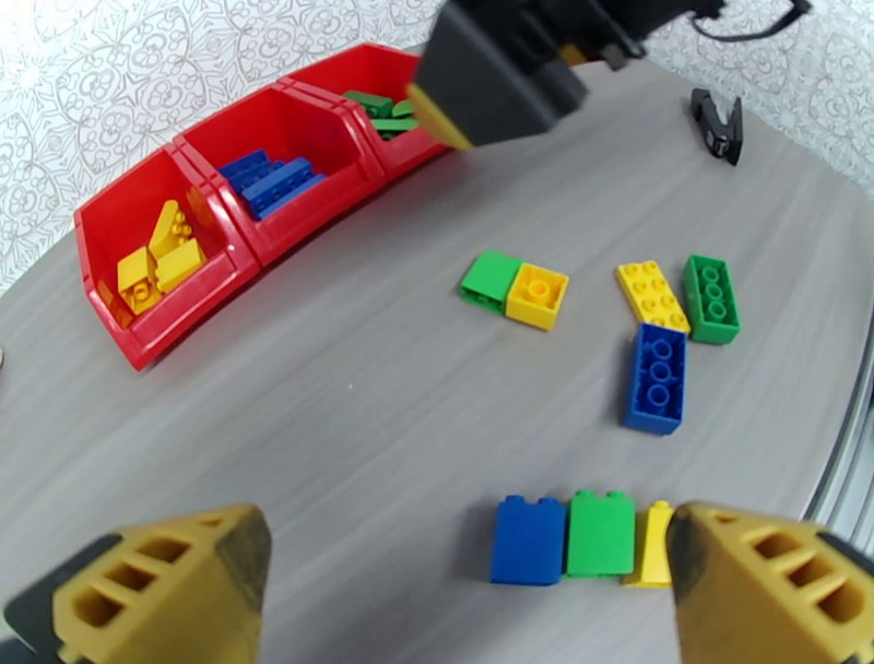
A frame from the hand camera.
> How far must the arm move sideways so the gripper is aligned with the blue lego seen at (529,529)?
The left/right displacement of the blue lego seen at (529,529) relative to the tool tip is 3.1 cm right.
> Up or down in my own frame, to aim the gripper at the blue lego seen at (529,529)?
For pointing at the blue lego seen at (529,529), the required vertical shift in the gripper's own frame is down.
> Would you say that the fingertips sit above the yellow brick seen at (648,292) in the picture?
No.
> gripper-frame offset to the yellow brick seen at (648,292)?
Using the gripper's own axes, the move from the fingertips to the yellow brick seen at (648,292) is 13.2 cm right, 3.6 cm down and 21.5 cm forward.
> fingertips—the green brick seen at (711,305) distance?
Measured at the fingertips, my distance to the green brick seen at (711,305) is 25.9 cm.
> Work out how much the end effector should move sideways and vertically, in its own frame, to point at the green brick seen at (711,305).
The in-plane displacement from the gripper axis to the green brick seen at (711,305) amounts to 17.2 cm right and 3.4 cm down.
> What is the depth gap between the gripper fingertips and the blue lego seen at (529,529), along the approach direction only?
Only counting the approach direction, the blue lego seen at (529,529) is forward of the fingertip plane by 6.8 cm.
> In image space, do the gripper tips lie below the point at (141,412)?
Yes.
